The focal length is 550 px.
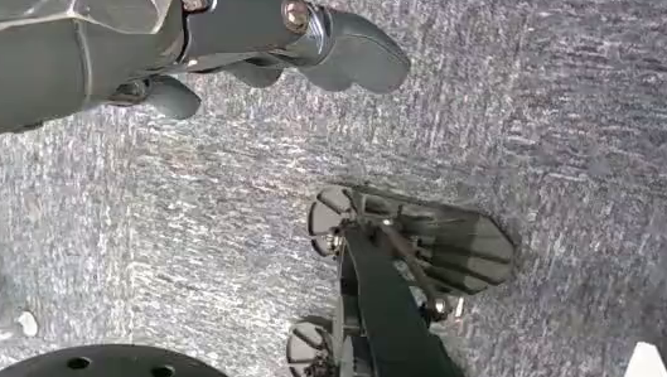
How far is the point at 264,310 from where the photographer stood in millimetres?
782

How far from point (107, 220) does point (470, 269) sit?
0.571 m

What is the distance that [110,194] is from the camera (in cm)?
84.0

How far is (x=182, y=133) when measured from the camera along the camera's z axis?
76.1 centimetres

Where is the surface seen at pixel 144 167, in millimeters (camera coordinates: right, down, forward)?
(-288, -33, 800)

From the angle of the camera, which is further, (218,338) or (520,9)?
(218,338)

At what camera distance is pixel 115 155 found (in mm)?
817

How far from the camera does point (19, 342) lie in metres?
1.028

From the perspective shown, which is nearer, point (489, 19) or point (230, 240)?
point (489, 19)

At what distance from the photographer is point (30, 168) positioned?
0.895 metres

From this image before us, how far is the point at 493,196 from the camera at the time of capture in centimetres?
62.8

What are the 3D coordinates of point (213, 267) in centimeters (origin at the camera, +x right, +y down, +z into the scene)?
(-18.1, 12.0, 79.6)

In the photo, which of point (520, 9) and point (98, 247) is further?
point (98, 247)

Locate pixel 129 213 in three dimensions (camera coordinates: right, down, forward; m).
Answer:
(-0.327, 0.040, 0.834)

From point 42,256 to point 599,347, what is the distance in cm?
88.8

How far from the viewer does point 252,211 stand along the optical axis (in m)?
0.747

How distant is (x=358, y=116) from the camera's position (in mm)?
664

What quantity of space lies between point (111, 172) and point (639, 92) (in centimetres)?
69.7

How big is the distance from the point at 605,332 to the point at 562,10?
13.41 inches

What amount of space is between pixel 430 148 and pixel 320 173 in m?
0.141

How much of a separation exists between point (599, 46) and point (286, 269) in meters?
0.445
